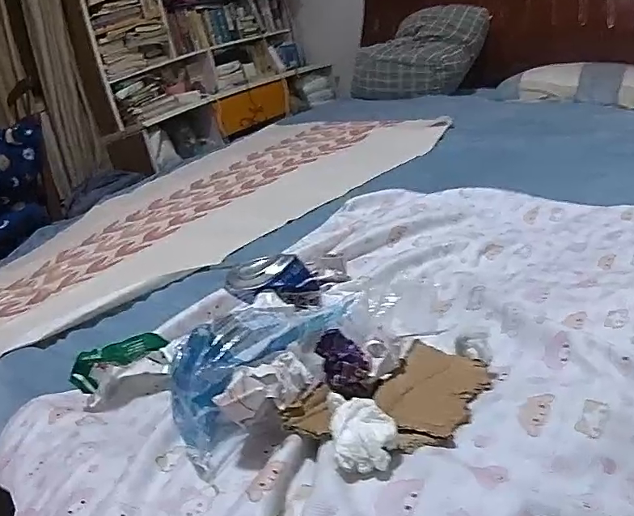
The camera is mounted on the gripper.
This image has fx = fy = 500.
Query: From this vantage point, how far off is the spot at pixel column 484, row 159? I need it in centimetres.
Result: 95.2
Query: The spot at pixel column 68, row 54 — depth? I need it in centimetres.
Result: 215.0
Query: Assess if the spot at pixel column 345, row 187 is at a larger distance from the camera than the spot at pixel column 598, row 61. Write 1 for yes and 0 for no.
Result: 0
Query: I'd like the distance from the camera to the spot at pixel column 175, row 155. I need it in centimetres.
Result: 219.7
Query: camera to the spot at pixel column 568, row 335 distance pls
I need it in centimetres.
Result: 35.6
